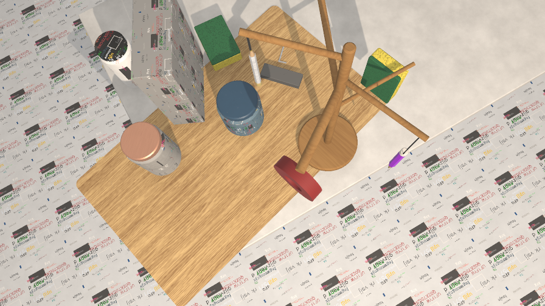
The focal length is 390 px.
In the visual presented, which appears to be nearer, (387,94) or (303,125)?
(387,94)

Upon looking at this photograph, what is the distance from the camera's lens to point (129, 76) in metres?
0.779

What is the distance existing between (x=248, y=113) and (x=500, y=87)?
509mm

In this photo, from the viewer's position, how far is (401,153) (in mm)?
534

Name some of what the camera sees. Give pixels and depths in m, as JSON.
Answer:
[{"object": "jar", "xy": [150, 148], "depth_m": 0.661}, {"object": "box", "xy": [167, 60], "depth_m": 0.600}]

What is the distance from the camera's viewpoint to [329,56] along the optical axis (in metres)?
0.439

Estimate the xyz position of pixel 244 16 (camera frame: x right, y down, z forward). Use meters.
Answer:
(-0.063, -0.302, 0.861)

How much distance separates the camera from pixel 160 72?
0.595 m

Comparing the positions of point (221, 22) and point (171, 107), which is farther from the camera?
point (221, 22)

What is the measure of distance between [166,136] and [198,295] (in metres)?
0.771

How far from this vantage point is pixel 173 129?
0.801 metres

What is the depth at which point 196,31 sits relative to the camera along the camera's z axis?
820 millimetres

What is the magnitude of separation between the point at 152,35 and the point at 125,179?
1.016 feet

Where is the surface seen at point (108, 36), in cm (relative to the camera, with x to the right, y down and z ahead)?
(-30.3, -21.6, 72.0)

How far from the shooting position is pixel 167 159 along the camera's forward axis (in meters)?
0.715

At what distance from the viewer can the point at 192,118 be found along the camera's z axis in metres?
0.774

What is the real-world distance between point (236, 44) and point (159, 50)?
235 millimetres

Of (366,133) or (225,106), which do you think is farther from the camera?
(366,133)
